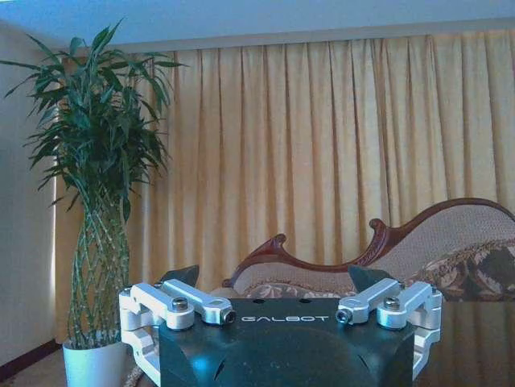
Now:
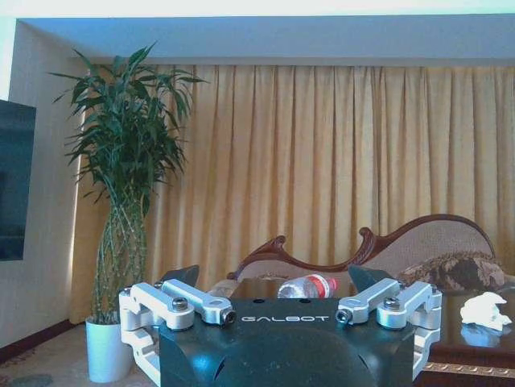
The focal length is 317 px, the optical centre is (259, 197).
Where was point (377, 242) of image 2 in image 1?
[391, 234]
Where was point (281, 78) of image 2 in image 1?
[271, 59]
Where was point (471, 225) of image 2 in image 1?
[497, 208]
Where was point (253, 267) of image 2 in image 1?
[251, 271]
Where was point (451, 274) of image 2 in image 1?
[483, 268]
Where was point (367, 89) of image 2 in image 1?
[367, 64]
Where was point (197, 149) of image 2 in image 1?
[183, 143]
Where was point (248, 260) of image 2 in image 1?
[245, 264]
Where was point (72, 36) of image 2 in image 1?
[30, 23]
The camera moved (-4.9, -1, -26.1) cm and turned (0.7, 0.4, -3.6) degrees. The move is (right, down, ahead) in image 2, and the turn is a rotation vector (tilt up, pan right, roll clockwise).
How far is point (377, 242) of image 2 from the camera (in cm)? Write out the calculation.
Match in image 1: (391, 234)
Lens distortion: small
Without the rotation = (391, 234) rotated by (-0.7, -0.4, 3.6) degrees = (386, 246)
Disparity in x = 386 − 377 = 9 px, too small to triangulate
Estimated depth ≈ 206.1 cm
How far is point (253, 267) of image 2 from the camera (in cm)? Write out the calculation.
Match in image 1: (251, 271)
Lens distortion: small
Without the rotation = (251, 271) rotated by (-0.7, -0.4, 3.6) degrees = (244, 274)
Disparity in x = 244 − 253 = -9 px, too small to triangulate
Estimated depth ≈ 204.5 cm
